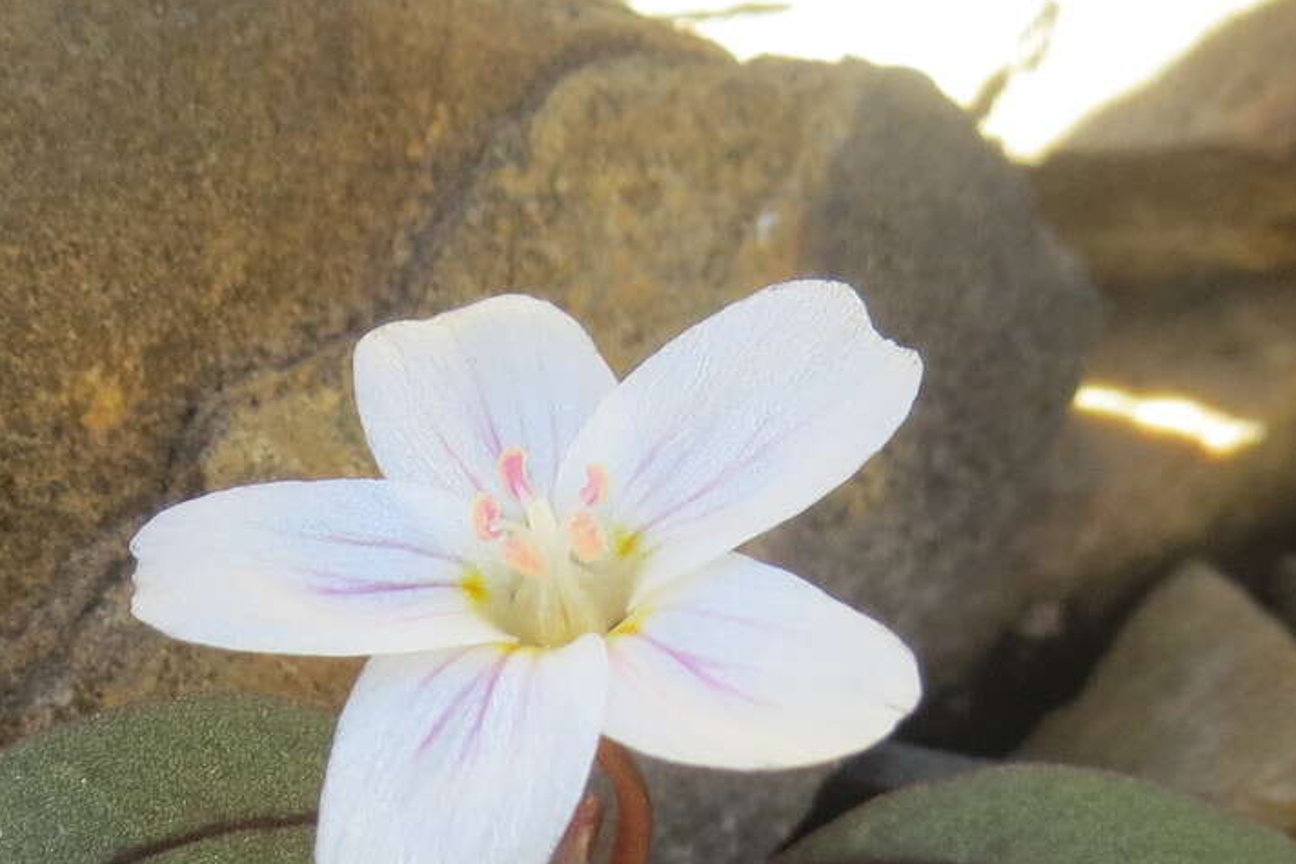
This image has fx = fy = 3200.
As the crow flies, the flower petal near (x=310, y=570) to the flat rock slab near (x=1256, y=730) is 1.5 inches.
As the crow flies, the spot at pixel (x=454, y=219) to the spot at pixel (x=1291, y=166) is 1.3 inches.
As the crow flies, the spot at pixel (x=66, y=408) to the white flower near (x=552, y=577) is 0.7 inches.
